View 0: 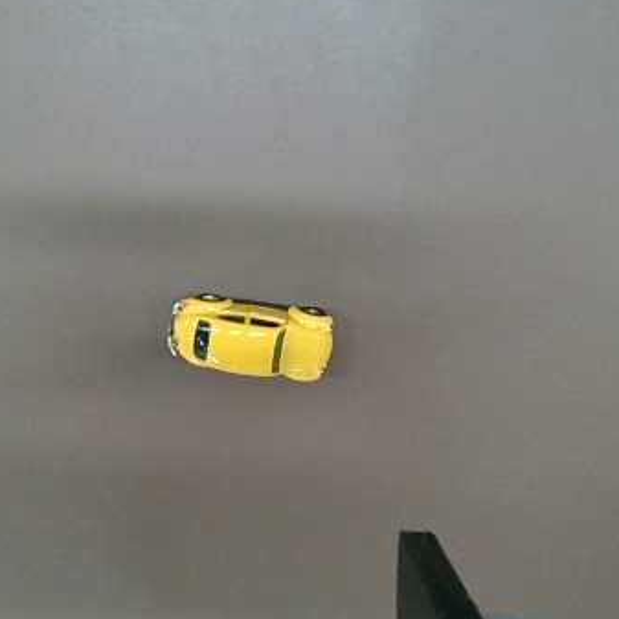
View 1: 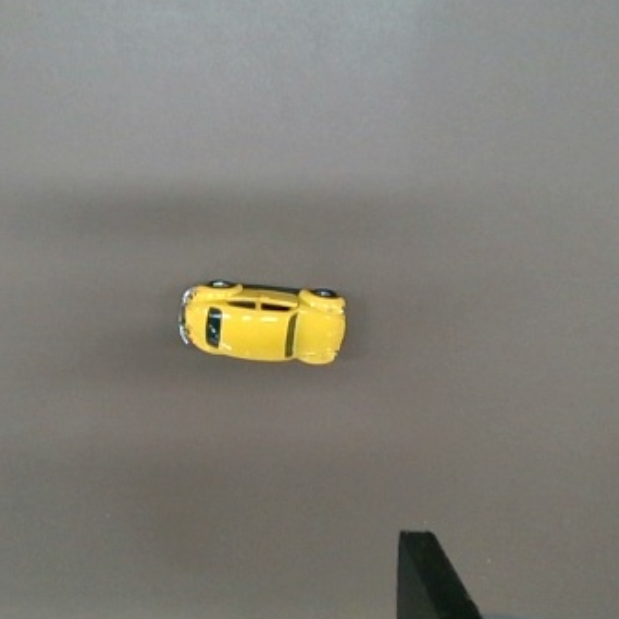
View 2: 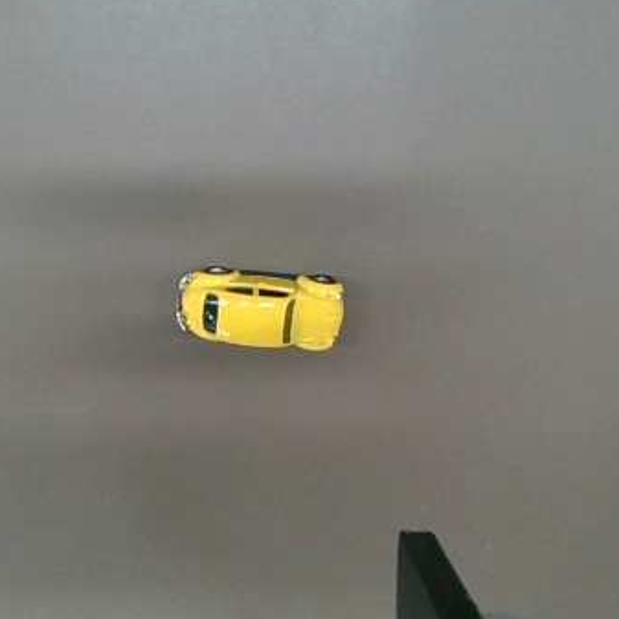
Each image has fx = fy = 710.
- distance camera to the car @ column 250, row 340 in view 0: 45.3 centimetres.
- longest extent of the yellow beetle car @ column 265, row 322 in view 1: 10.9 centimetres.
